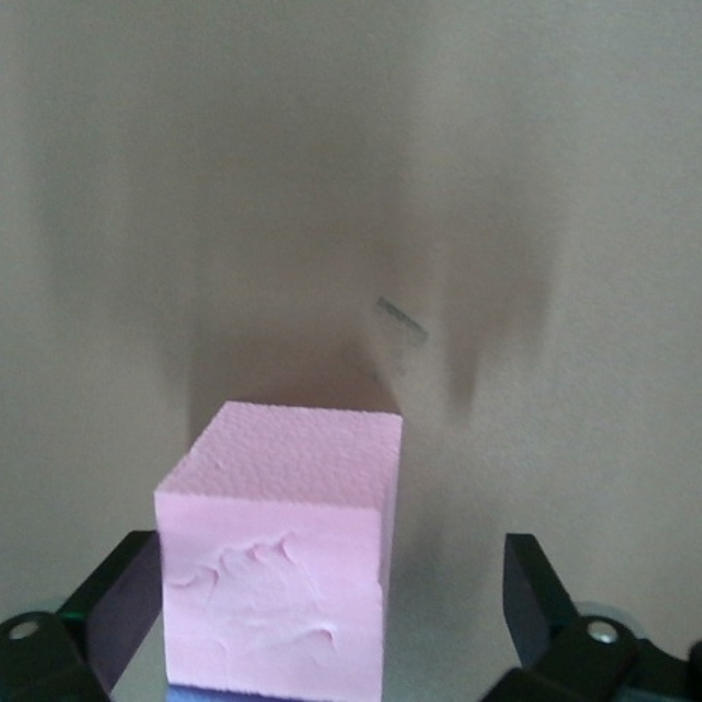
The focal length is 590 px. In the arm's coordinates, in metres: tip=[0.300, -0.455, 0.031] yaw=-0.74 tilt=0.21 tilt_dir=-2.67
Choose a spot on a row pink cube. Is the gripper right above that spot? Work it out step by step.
Row pink cube: at (283, 567)
Going straight down, the gripper lands at: (332, 567)
Error right in the picture: about -0.010 m
Error up in the picture: about 0.012 m
Picture right, in the arm's axes = (cos(yaw), sin(yaw)) = (cos(-0.74), sin(-0.74)) = (0.738, -0.674)
Picture up, in the arm's axes = (-sin(yaw), cos(yaw)) = (0.674, 0.738)
Move = error right * picture right + error up * picture up = -0.010 * (0.738, -0.674) + 0.012 * (0.674, 0.738) = (0.001, 0.016) m
Goal = tip + move = (0.300, -0.455) + (0.001, 0.016) = (0.301, -0.439) m
Length of the move = sqrt(0.001^2 + 0.016^2) = 0.016 m
Lined up (within 0.02 m)? 0.016 < 0.02, so yes
